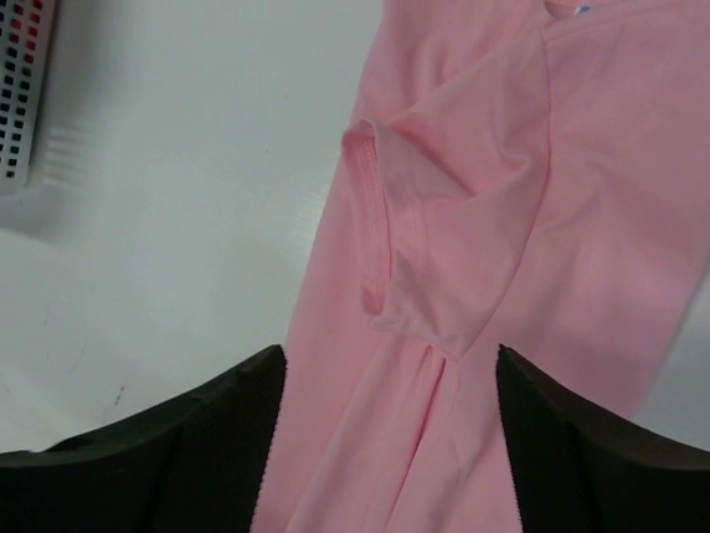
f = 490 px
### Distance of the tucked sleeve near [410, 247] from the gripper fingertips?
[A] 15.1 centimetres
[B] 7.7 centimetres
[C] 3.9 centimetres
A

